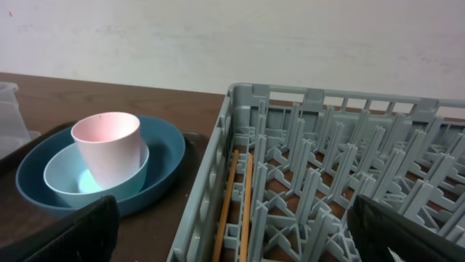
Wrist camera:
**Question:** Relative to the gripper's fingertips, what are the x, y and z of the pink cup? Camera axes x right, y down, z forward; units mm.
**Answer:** (-166, -29, 219)

